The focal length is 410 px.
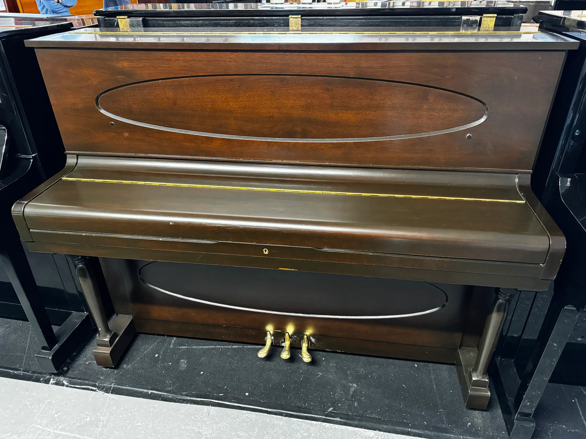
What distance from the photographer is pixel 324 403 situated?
148cm

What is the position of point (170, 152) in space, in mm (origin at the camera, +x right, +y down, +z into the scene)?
(-404, -221, 1360)

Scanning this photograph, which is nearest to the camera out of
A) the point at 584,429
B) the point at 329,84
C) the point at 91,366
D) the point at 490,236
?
the point at 490,236

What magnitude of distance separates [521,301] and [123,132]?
143cm

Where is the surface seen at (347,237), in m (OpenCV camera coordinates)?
(0.14, 0.05, 1.05)

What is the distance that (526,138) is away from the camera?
1.17m

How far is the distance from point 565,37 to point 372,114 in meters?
0.54

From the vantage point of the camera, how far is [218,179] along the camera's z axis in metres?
1.30

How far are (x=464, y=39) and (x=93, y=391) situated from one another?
1.72 metres

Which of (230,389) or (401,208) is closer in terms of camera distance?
(401,208)

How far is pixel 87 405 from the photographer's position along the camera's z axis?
150cm

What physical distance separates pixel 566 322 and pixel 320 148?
0.85 m

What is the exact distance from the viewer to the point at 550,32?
123 cm

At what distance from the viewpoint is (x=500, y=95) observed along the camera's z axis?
1.13 metres

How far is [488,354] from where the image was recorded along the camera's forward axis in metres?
1.31

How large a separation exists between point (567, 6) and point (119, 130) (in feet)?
5.34

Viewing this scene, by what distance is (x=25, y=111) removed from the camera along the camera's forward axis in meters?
1.36

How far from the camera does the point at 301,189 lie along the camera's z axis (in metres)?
1.22

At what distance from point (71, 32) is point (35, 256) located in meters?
0.88

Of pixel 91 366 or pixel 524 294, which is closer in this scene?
pixel 524 294

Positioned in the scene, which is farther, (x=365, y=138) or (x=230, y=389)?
(x=230, y=389)

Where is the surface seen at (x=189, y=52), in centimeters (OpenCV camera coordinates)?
(-30, -49, 120)

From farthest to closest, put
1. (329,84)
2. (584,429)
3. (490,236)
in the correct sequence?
(584,429), (329,84), (490,236)
